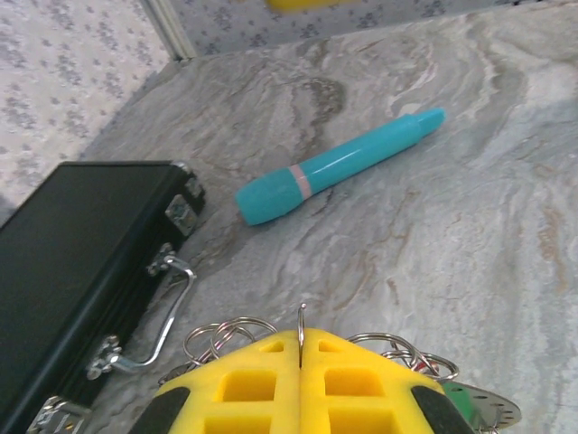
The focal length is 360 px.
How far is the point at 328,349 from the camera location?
8.0cm

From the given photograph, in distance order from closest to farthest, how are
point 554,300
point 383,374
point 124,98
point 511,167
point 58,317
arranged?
point 383,374, point 554,300, point 58,317, point 511,167, point 124,98

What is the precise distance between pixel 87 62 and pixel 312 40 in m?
0.393

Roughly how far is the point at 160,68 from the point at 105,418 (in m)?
0.699

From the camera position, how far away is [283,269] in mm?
326

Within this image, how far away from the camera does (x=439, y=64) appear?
46.1cm

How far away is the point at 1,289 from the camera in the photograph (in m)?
0.319

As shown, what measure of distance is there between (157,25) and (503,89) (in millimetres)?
685

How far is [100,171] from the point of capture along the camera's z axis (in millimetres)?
403

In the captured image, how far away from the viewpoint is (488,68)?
1.404ft

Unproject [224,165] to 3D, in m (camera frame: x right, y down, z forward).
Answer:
(-0.088, -0.066, 0.453)

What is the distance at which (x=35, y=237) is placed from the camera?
1.173 feet

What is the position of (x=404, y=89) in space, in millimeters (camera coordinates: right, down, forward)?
(141, -163, 448)

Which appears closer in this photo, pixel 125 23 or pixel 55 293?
pixel 55 293

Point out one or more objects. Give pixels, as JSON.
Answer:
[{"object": "keyring", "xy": [300, 326]}]

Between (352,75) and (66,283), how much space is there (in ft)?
1.413

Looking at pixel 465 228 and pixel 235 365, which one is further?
pixel 465 228

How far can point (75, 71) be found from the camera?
58.8 centimetres
